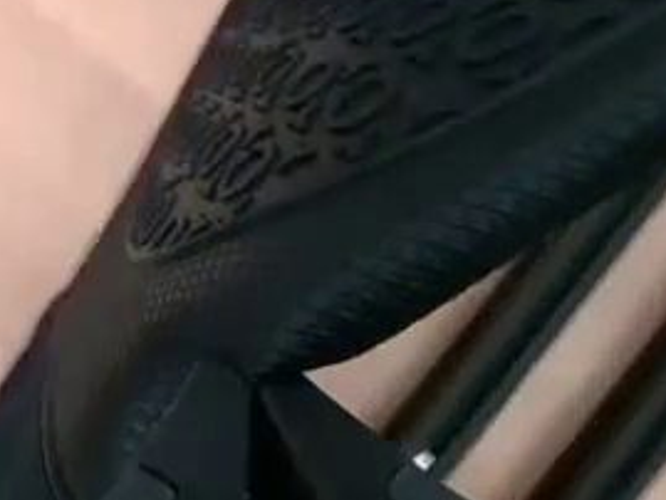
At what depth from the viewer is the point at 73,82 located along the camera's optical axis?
267 millimetres

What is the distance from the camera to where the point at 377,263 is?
9.8 cm

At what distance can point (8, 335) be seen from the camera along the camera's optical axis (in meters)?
0.258

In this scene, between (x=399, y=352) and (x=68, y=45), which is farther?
(x=399, y=352)

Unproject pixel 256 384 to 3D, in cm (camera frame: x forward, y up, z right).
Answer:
(9.1, -1.5, -0.9)

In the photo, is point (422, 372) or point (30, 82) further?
point (422, 372)

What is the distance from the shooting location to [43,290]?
261 millimetres

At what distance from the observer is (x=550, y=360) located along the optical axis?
30.3 centimetres

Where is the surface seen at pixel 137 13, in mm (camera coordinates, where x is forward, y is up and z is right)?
(273, 82, -68)

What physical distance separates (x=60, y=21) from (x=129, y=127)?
1.74 inches

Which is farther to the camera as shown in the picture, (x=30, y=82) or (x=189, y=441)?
(x=30, y=82)

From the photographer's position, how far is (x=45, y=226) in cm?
26.2

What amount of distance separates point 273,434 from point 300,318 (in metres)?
0.019

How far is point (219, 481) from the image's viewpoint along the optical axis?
6.6cm

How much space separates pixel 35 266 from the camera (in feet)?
0.856

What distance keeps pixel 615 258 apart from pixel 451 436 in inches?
3.29

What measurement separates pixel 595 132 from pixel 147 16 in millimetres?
213

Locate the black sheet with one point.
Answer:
(263,273)
